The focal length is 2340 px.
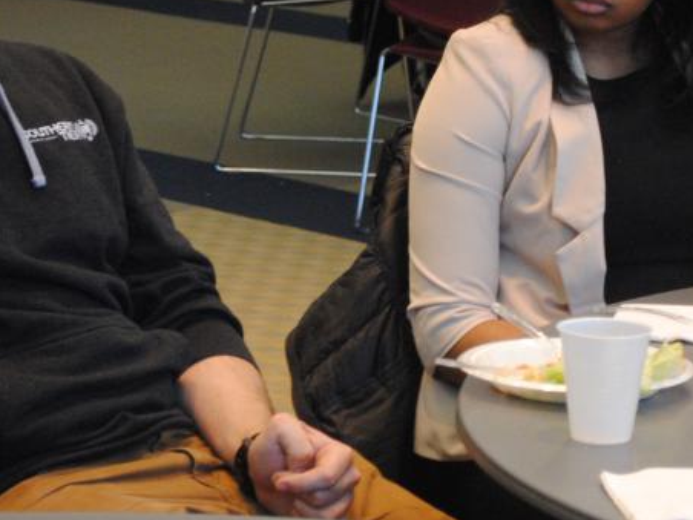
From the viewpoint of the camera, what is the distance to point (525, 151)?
2.84m

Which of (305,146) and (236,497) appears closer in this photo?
(236,497)

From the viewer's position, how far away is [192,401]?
246cm

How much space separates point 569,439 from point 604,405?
5 cm

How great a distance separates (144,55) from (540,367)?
20.0 feet

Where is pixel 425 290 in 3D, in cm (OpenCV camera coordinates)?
(9, 4, 277)

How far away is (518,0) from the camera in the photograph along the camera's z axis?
2.94m

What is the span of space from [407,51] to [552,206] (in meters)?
2.95

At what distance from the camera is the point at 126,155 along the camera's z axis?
261 cm

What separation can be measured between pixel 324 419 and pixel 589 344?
0.81 meters

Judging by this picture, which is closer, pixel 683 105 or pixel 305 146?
pixel 683 105

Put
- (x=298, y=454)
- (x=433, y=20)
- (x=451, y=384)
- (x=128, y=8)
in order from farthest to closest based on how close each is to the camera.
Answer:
(x=128, y=8), (x=433, y=20), (x=451, y=384), (x=298, y=454)

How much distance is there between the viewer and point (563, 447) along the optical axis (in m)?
2.06

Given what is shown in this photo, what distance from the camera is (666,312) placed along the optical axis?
8.05 ft

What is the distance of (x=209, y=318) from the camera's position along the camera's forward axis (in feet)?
8.45

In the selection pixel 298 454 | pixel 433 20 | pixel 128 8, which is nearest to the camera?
pixel 298 454

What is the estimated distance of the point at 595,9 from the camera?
2894 millimetres

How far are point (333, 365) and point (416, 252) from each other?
17cm

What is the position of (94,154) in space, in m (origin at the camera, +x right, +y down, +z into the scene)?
(-0.28, -0.12, 2.54)

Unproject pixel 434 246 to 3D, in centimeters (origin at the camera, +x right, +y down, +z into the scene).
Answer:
(10, -2, 278)

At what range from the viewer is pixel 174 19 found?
910cm

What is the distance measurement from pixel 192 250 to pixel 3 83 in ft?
0.97
